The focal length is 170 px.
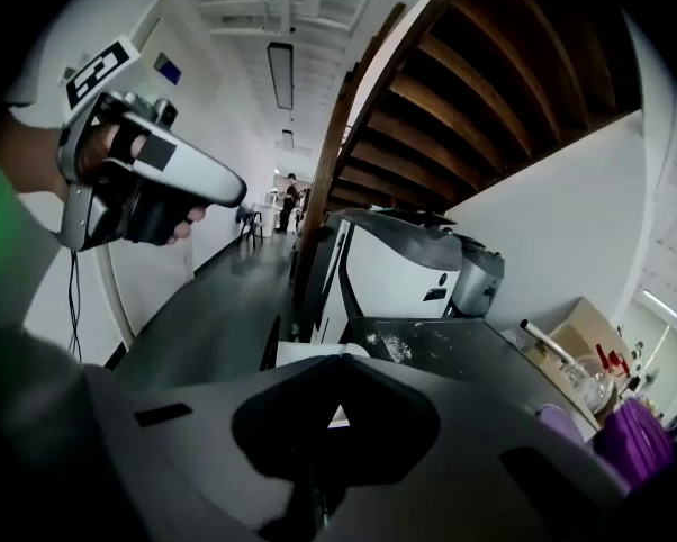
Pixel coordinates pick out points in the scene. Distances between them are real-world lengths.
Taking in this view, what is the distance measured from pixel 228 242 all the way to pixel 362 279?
8.939 feet

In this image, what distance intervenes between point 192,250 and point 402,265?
207.4 centimetres

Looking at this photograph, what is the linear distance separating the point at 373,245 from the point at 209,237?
222.5cm

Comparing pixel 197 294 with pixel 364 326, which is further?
pixel 197 294

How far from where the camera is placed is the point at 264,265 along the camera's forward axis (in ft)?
7.597

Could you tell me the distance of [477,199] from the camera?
1270 millimetres

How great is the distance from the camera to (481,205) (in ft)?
4.035

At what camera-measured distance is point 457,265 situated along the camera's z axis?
2.012 ft

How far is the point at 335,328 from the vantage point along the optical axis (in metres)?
0.696

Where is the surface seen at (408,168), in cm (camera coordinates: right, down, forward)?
(58.5, -86.5, 124.6)

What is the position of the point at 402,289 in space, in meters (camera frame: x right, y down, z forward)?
(0.208, 0.061, 0.537)

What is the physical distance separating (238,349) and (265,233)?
3.055 m

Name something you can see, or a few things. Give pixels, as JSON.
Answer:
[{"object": "drawer", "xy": [310, 353]}]

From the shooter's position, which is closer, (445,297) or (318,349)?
(318,349)

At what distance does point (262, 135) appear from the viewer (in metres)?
2.828

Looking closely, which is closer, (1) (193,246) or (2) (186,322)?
(2) (186,322)

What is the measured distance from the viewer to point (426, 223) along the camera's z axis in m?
0.605

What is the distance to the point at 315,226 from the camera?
1.598 m
